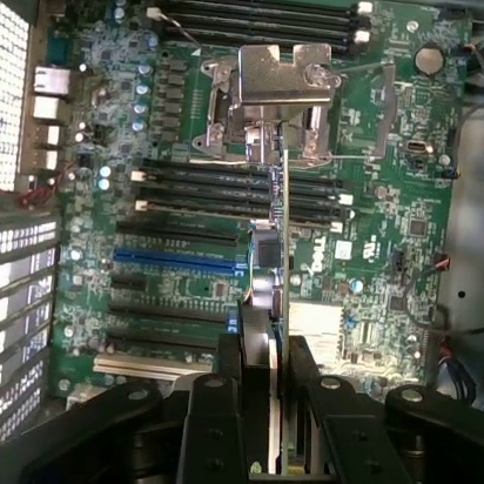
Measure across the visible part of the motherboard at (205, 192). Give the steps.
Physical size: about 28.9 cm
Edges: (58, 184), (449, 206)
Apparent size = sqrt((449 - 58)^2 + (206 - 184)^2) = 392 px
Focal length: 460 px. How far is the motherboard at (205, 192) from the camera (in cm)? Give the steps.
Depth = focal length * physical size / apparent size = 460 * 28.9 / 392 = 33.9 cm
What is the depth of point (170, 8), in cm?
33.0
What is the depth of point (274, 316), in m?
0.148
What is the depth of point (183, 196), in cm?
33.7
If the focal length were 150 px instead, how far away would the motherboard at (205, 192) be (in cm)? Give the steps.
Depth = focal length * physical size / apparent size = 150 * 28.9 / 392 = 11.1 cm
